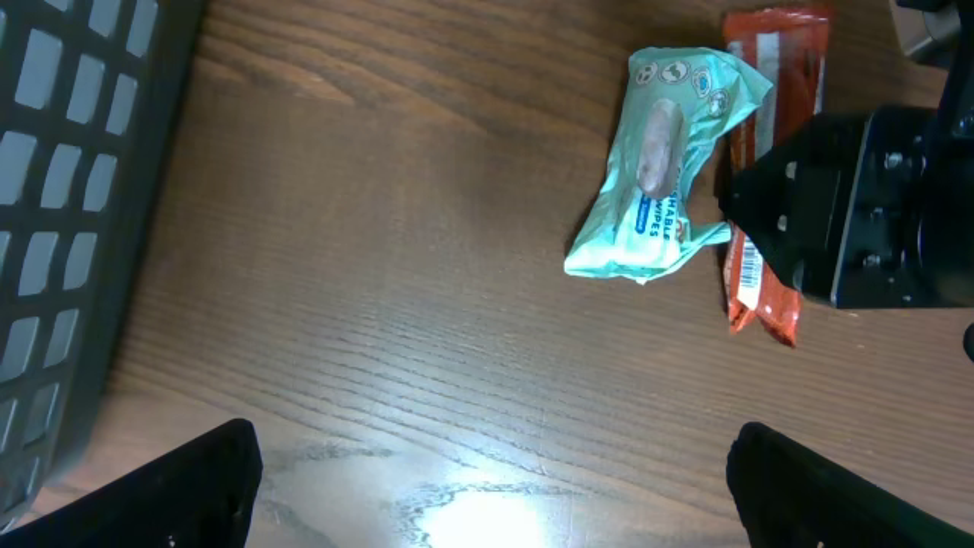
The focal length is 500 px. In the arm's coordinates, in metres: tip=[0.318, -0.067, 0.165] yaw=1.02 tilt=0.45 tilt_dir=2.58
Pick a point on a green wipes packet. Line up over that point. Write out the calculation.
Green wipes packet: pixel (694, 92)
Where the gripper would land: (486, 333)
Gap right in the picture ≈ 0.093 m
Gap up in the picture ≈ 0.117 m
Picture right, in the arm's axes = (cos(yaw), sin(yaw)) = (cos(1.02), sin(1.02)) = (0.523, 0.852)
Picture up, in the arm's axes = (-sin(yaw), cos(yaw)) = (-0.852, 0.523)
Move = gap right * picture right + gap up * picture up = 0.093 * (0.523, 0.852) + 0.117 * (-0.852, 0.523) = (-0.051, 0.140) m
New position = tip + move = (0.318, -0.067) + (-0.051, 0.140) = (0.267, 0.073) m
Distance to move = sqrt((-0.051)^2 + 0.140^2) = 0.149 m
Lined up before the move (within 0.02 m)? 0.149 >= 0.02, so no
